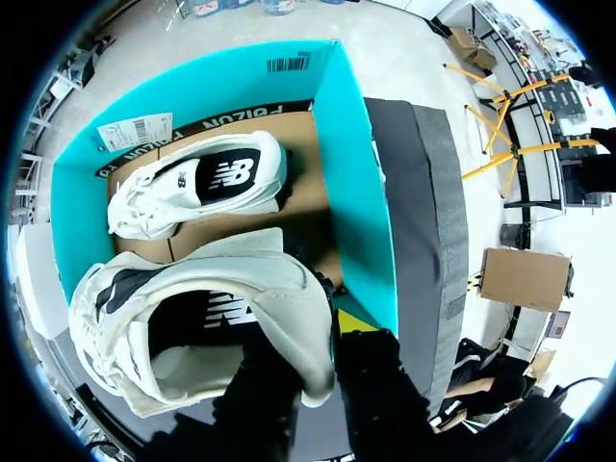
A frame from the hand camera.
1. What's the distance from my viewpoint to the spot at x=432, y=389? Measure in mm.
406 millimeters
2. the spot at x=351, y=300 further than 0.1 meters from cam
yes
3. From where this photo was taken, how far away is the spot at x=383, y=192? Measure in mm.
136 millimeters
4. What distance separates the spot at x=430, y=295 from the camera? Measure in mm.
349 millimeters
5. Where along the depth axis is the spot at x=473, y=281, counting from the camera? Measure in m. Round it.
1.36 meters
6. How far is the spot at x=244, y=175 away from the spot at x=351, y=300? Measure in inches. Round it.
8 inches
